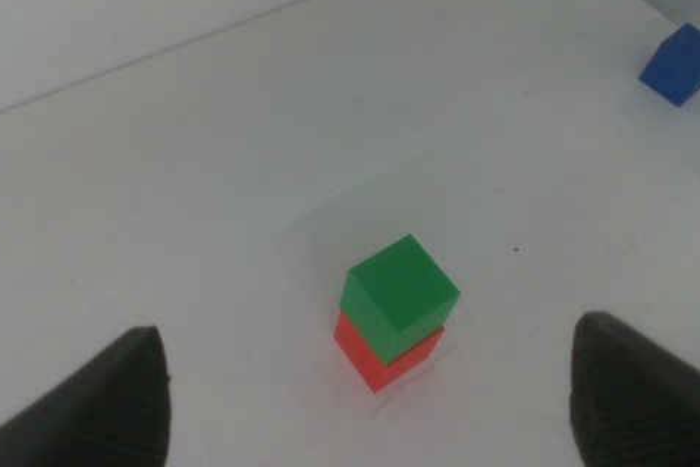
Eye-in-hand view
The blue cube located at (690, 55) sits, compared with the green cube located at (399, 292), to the right in the photo.
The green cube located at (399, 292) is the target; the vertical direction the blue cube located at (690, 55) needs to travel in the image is down.
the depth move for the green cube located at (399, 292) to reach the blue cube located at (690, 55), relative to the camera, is farther
